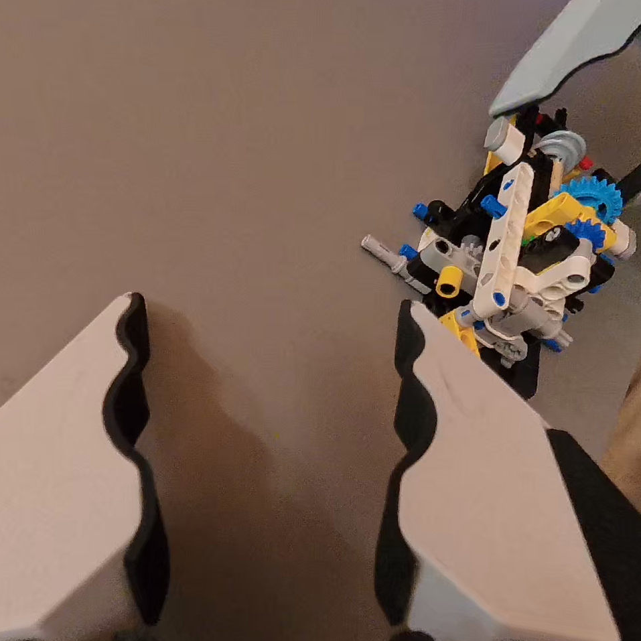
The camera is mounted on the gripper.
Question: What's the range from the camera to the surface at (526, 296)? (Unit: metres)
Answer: It's roughly 0.180 m from the lens.

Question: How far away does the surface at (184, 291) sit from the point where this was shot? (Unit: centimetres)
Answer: Approximately 16.1 cm.

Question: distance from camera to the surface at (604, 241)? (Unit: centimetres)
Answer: Estimated at 18.8 cm.

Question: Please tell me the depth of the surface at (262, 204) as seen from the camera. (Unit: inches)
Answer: Close to 7.5 in.

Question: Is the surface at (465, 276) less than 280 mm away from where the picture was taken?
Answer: yes

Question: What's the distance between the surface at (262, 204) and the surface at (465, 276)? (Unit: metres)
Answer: They're about 0.073 m apart.

